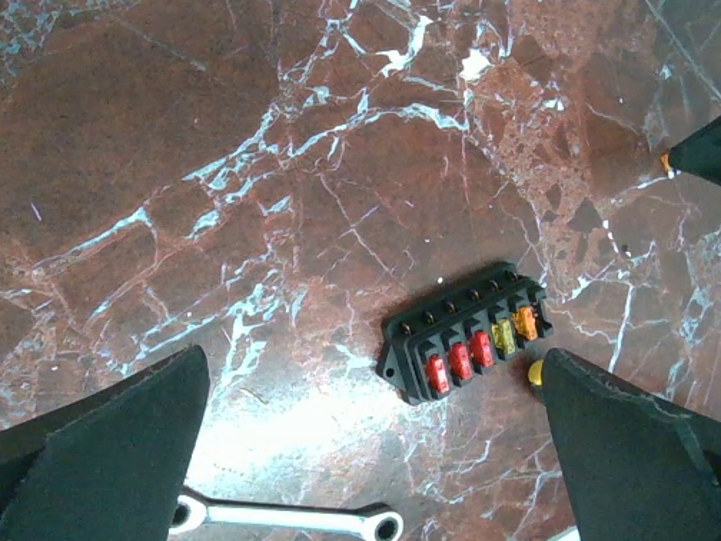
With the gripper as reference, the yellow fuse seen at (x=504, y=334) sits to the right.
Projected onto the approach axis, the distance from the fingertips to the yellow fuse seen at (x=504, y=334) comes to 0.091 metres.
